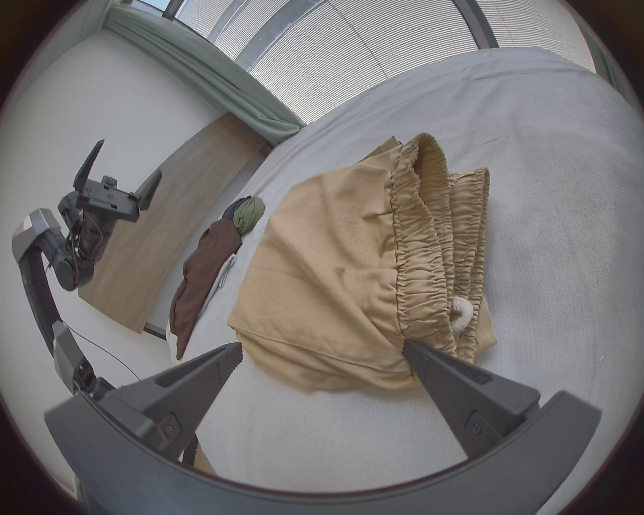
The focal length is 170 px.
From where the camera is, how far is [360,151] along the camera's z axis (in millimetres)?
279

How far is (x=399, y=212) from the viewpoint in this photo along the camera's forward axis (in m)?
0.113

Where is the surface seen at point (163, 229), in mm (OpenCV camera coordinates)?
(-794, -146, 688)

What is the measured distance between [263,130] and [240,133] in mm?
181

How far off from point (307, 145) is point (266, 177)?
0.221 m

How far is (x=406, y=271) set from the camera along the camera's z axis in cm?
9.7

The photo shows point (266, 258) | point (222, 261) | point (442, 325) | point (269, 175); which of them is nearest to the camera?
point (442, 325)

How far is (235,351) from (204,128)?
139.4cm

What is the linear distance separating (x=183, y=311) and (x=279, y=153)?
839 mm

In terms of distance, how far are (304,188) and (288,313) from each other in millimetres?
176

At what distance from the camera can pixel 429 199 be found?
0.353 ft

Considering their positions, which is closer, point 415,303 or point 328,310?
point 415,303

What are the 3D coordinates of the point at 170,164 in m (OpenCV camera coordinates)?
(-0.848, -0.531, 0.713)

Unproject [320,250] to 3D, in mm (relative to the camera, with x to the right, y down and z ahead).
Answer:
(-1, -7, 155)

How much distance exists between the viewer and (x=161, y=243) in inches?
26.67

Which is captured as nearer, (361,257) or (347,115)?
(361,257)

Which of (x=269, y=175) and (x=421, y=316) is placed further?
(x=269, y=175)

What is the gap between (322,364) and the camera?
0.350 feet

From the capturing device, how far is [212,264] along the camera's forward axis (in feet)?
1.331

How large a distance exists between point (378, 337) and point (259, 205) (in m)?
0.461

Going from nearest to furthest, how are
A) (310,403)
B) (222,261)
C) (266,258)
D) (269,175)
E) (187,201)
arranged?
(310,403)
(266,258)
(222,261)
(269,175)
(187,201)

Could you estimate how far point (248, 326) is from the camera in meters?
0.157

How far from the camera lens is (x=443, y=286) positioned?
3.13 inches
